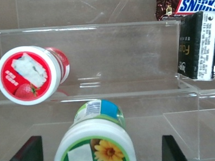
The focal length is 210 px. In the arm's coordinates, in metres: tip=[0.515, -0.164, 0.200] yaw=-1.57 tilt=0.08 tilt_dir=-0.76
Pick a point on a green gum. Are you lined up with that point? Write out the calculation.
Green gum: at (96, 158)
Going straight down, the gripper lands at: (103, 138)
Gap right in the image ≈ -0.005 m
Gap up in the image ≈ -0.002 m
Image right, in the arm's axes = (cos(yaw), sin(yaw)) = (cos(-1.57), sin(-1.57)) = (0.001, -1.000)
Image up, in the arm's axes = (-sin(yaw), cos(yaw)) = (1.000, 0.001)
Move = gap right * image right + gap up * image up = -0.005 * (0.001, -1.000) + (-0.002) * (1.000, 0.001) = (-0.002, 0.005) m
Target = tip + move = (0.515, -0.164) + (-0.002, 0.005) = (0.513, -0.159) m
Distance to move = sqrt((-0.002)^2 + 0.005^2) = 0.005 m
Lined up (within 0.02 m)? 0.005 < 0.02, so yes
